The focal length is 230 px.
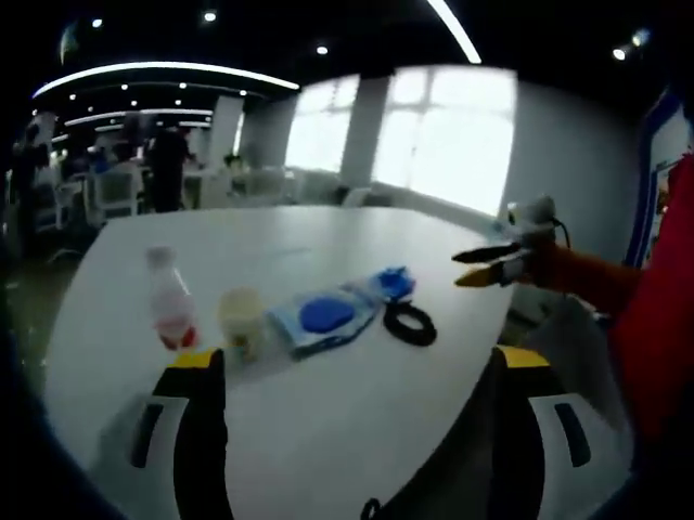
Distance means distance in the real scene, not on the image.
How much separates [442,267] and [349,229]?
1.466 feet

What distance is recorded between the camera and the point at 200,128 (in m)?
4.207

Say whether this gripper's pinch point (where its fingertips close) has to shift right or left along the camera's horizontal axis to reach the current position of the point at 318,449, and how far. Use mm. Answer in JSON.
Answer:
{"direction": "left", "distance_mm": 38}

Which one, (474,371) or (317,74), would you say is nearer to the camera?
(474,371)

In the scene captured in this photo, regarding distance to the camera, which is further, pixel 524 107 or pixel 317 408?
pixel 524 107

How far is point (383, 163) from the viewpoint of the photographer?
2.959 metres

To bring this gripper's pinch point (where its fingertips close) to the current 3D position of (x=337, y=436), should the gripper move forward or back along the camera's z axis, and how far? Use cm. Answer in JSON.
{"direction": "forward", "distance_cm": 7.2}

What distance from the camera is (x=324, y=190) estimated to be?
109.23 inches

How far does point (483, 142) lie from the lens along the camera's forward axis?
2.029 m

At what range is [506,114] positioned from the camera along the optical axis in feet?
5.744

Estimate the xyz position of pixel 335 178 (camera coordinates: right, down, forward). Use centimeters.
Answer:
(-26.5, -96.3, 280.3)

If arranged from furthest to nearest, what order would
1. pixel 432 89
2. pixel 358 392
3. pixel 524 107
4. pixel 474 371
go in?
pixel 432 89
pixel 524 107
pixel 474 371
pixel 358 392

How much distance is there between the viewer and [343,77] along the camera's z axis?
312.6 cm

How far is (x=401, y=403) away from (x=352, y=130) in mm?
3594

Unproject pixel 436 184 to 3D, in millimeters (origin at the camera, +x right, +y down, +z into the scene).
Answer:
(941, -820, 2519)

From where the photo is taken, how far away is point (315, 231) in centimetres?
90.3

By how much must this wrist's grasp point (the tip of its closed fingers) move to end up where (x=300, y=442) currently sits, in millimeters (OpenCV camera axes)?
(-57, 150, 54)

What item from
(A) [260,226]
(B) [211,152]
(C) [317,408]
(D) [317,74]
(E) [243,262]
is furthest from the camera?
(B) [211,152]

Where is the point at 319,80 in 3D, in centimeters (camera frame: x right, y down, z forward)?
(-72.3, -337.2, 350.4)

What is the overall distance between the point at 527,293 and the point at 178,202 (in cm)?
393.9

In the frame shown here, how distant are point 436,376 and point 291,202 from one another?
2.635 meters

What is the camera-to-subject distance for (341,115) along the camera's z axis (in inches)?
131.73

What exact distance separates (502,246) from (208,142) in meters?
6.021

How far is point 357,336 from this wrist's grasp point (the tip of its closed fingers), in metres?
0.266

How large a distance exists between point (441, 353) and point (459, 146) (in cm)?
255.1

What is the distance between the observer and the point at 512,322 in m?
1.968

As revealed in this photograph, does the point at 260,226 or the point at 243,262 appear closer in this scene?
the point at 243,262
